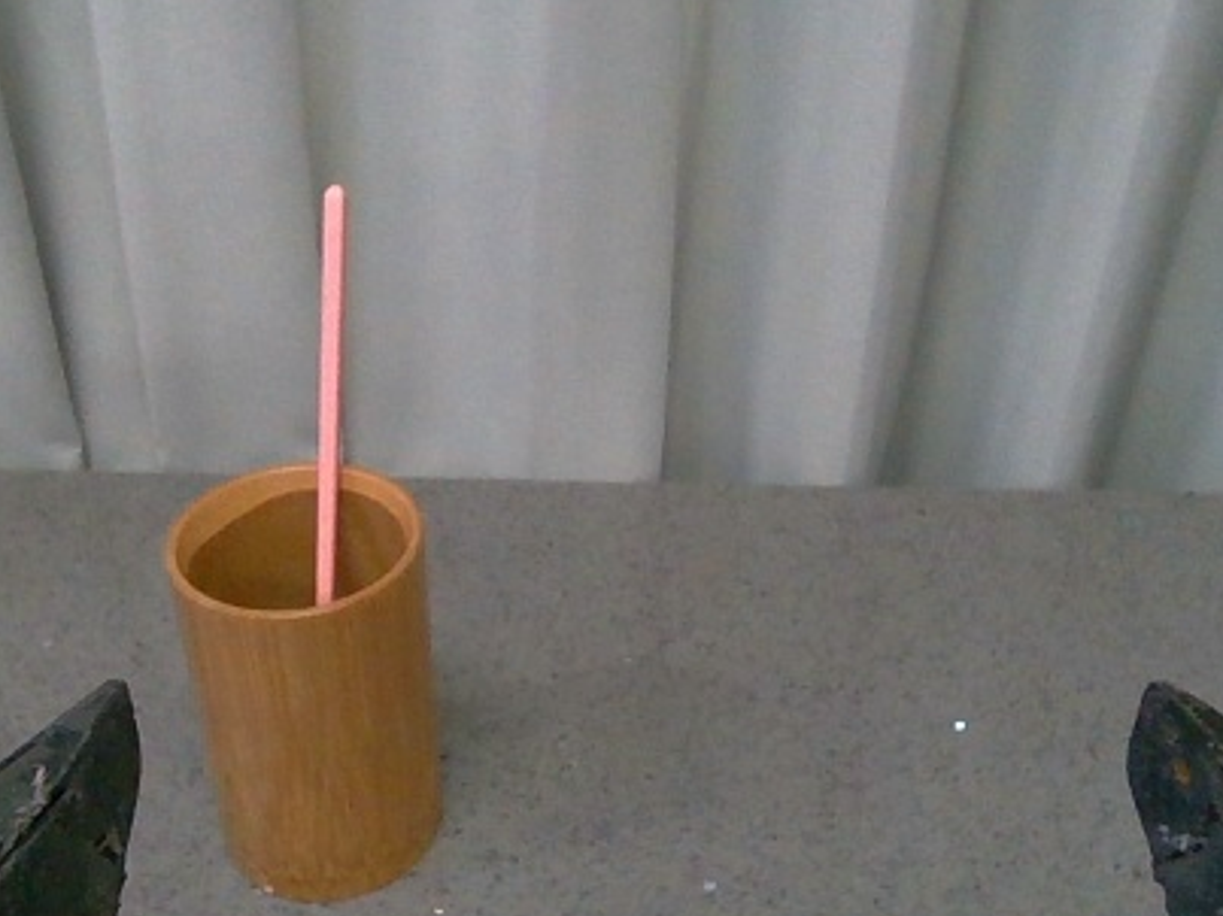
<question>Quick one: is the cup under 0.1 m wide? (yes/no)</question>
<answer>yes</answer>
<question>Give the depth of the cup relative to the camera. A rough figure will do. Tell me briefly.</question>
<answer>Approximately 0.37 m.</answer>
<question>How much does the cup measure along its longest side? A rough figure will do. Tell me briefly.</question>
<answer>About 0.15 m.</answer>
